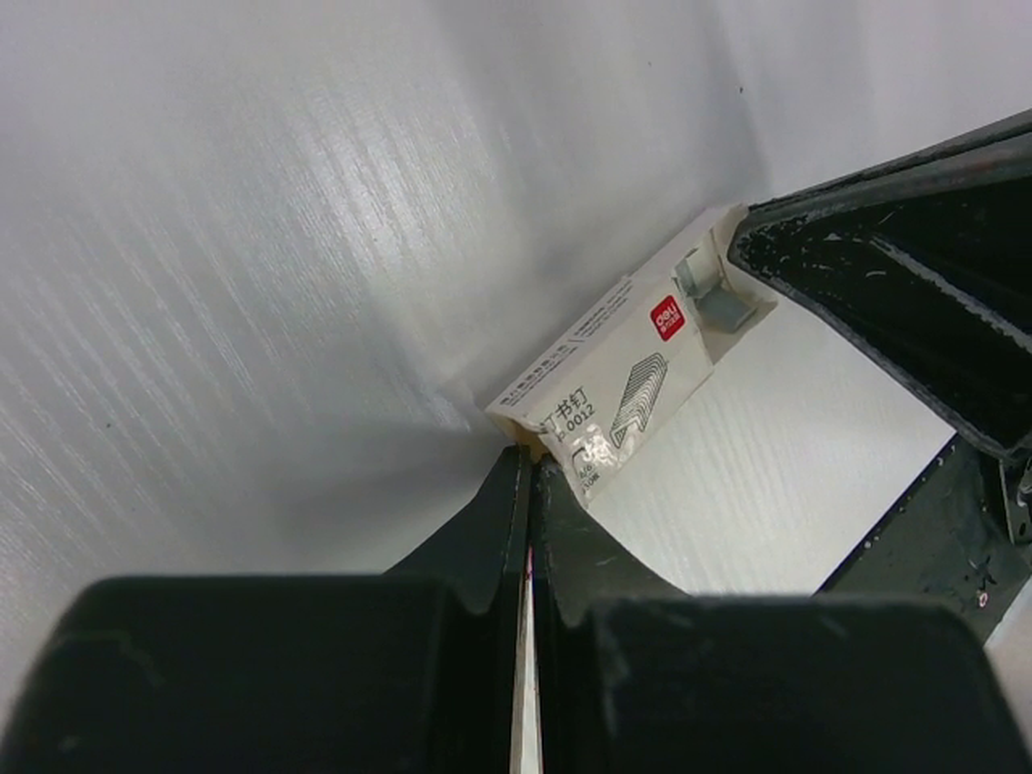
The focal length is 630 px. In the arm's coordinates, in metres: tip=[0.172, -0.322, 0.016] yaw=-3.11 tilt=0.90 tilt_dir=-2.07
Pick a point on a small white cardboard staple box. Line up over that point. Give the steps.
Small white cardboard staple box: at (603, 379)
Spot straight below the gripper: (520, 465)
Gap right in the picture ≈ 0.010 m
Gap up in the picture ≈ 0.022 m
Picture right, in the arm's axes = (cos(yaw), sin(yaw)) = (cos(-3.11), sin(-3.11)) = (-1.000, -0.032)
Picture up, in the arm's axes = (-sin(yaw), cos(yaw)) = (0.032, -1.000)
Move = gap right · picture right + gap up · picture up = 0.010 · (-1.000, -0.032) + 0.022 · (0.032, -1.000) = (-0.009, -0.022) m
Goal = tip + move = (0.172, -0.322) + (-0.009, -0.022) = (0.163, -0.344) m
Length of the move = √((-0.009)² + (-0.022)²) = 0.024 m
Lined up to begin with (within 0.02 m)? 0.024 ≥ 0.02, so no
